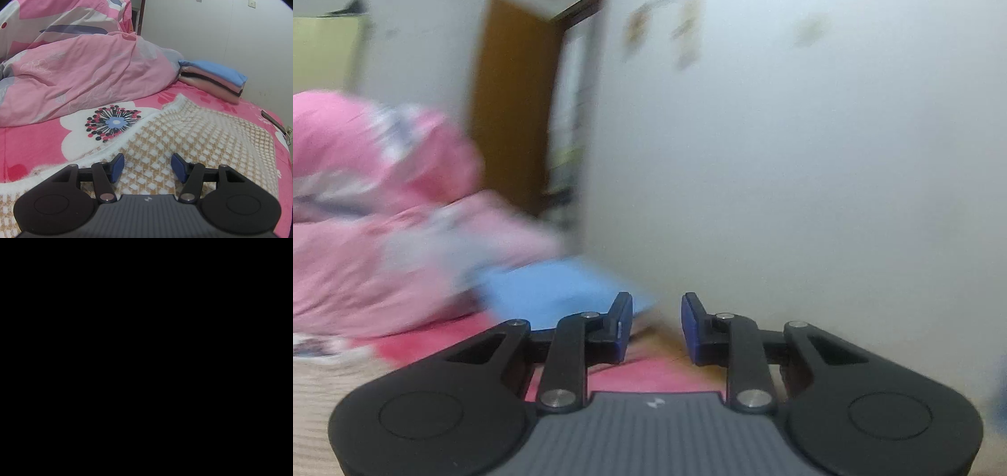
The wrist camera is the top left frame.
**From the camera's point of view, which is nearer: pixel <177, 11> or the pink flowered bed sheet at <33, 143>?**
the pink flowered bed sheet at <33, 143>

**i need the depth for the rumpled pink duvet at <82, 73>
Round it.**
~0.32 m

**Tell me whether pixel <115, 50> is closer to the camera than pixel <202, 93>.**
yes

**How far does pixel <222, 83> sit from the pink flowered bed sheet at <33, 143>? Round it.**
~0.61 m

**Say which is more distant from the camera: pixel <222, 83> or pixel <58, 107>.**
pixel <222, 83>

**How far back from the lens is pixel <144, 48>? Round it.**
~0.44 m

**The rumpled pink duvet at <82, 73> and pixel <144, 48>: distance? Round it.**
~0.24 m

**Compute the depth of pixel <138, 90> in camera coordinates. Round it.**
~0.40 m

